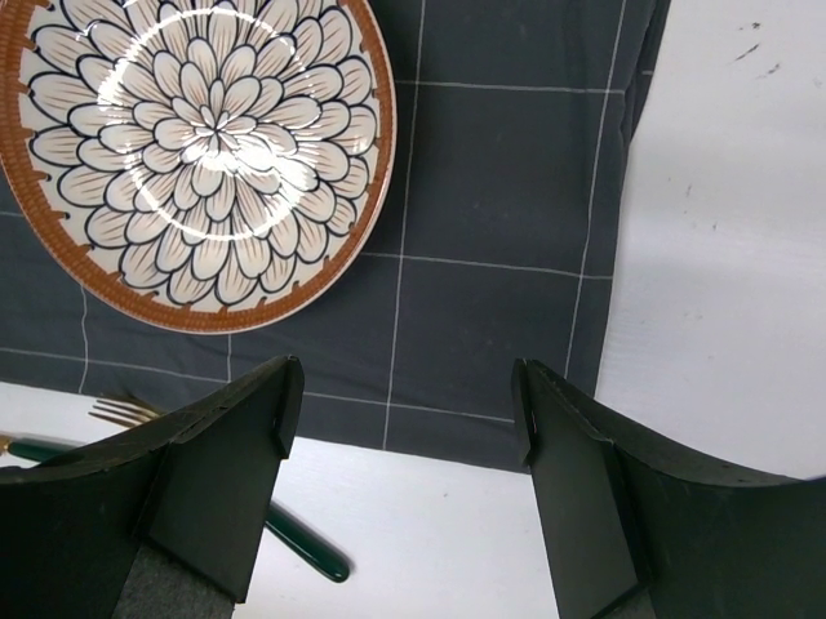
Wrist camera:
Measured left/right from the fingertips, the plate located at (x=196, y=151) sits 12 centimeters left.
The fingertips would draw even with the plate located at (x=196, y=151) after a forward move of 15 centimeters.
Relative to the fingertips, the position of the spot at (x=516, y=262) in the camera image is higher.
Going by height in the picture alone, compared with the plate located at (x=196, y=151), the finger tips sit lower.
